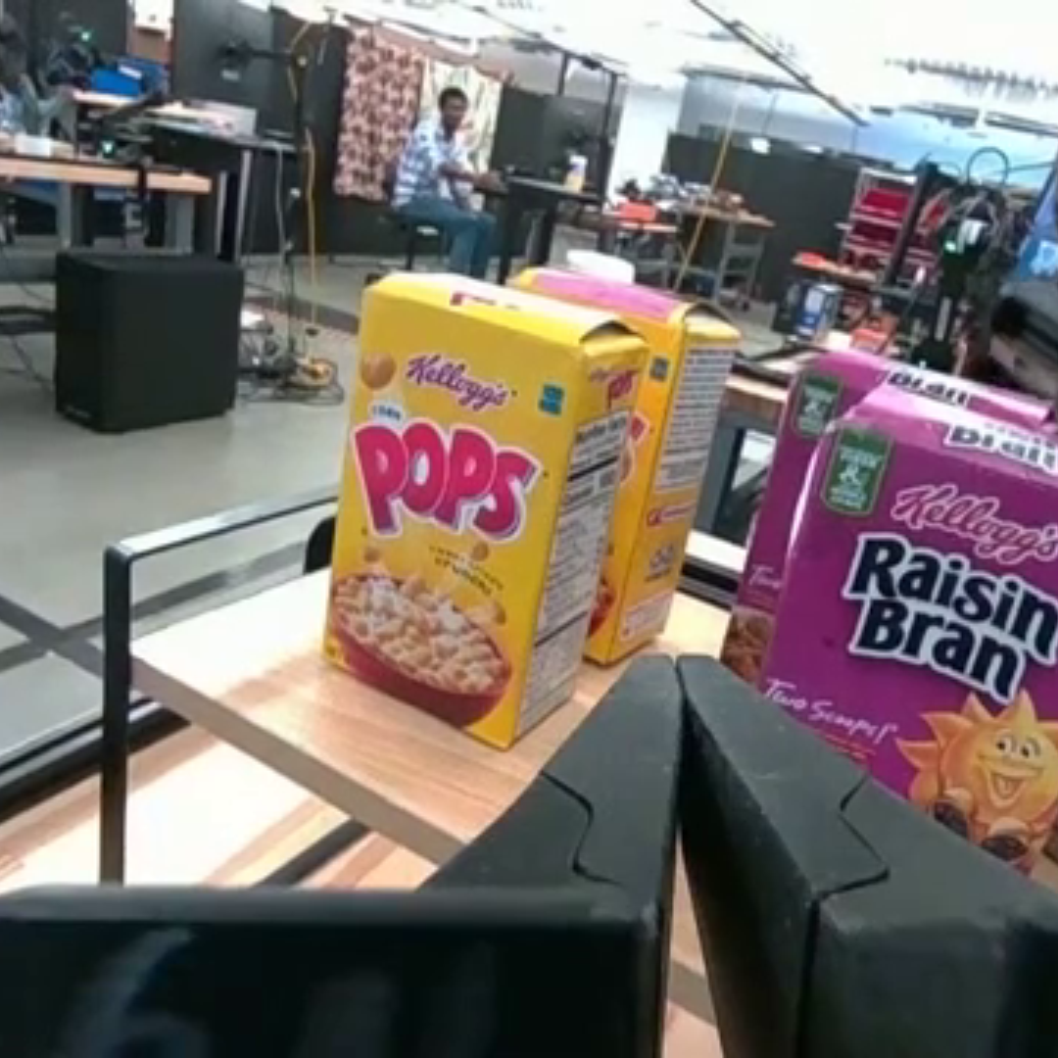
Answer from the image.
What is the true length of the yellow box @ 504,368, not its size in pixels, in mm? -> It measures roughly 130 mm.
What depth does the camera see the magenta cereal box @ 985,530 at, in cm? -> Roughly 21.3 cm from the viewpoint.
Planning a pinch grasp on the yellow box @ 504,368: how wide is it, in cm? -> 8.2 cm wide.
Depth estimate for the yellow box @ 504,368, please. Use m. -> The depth is 0.259 m.
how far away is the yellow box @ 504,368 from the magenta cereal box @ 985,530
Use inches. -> Close to 5.1 in.
